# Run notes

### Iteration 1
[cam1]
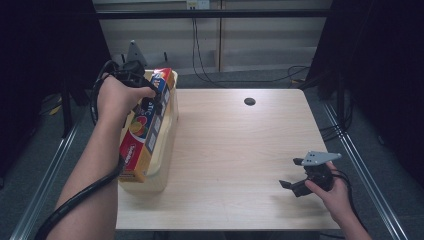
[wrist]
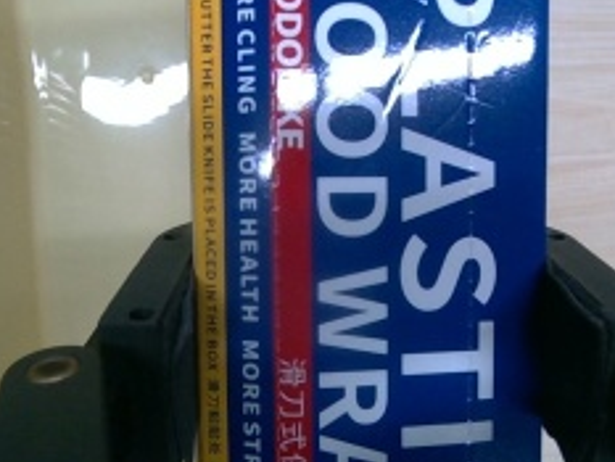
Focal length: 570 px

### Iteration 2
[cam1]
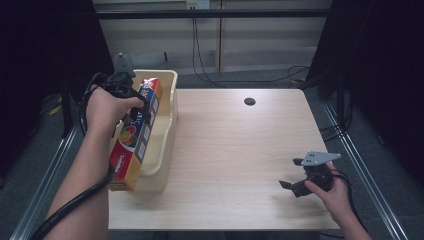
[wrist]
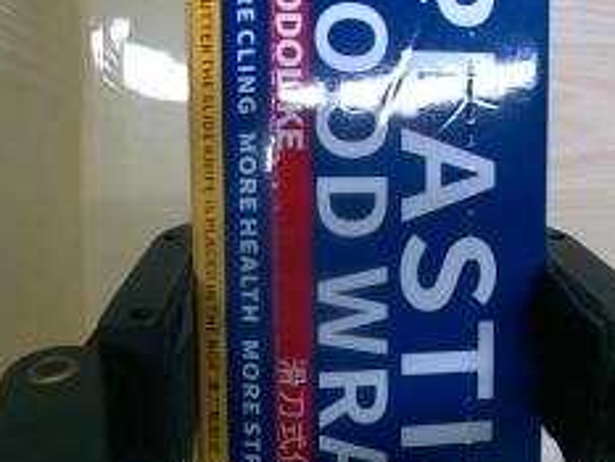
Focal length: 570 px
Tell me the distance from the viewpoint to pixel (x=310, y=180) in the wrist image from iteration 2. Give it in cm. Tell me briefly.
I'd say 8.2cm.
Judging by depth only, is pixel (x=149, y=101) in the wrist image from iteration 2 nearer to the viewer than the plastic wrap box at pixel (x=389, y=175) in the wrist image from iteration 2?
no
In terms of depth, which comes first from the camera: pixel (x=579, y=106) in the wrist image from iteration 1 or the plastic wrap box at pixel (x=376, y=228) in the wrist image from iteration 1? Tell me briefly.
It's the plastic wrap box at pixel (x=376, y=228) in the wrist image from iteration 1.
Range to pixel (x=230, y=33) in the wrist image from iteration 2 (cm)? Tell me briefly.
Depth: 8.0cm.
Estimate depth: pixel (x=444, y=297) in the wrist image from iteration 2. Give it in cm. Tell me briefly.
8.6cm, roughly.
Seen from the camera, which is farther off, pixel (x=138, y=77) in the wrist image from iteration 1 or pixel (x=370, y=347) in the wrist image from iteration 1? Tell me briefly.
Looks like pixel (x=138, y=77) in the wrist image from iteration 1.
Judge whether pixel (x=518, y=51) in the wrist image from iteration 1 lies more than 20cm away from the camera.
no
